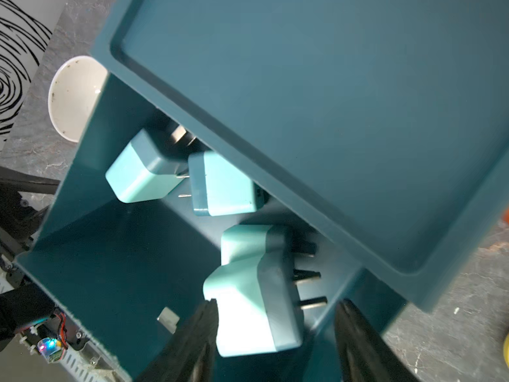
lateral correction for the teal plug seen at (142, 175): Left
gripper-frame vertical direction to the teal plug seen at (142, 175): Up
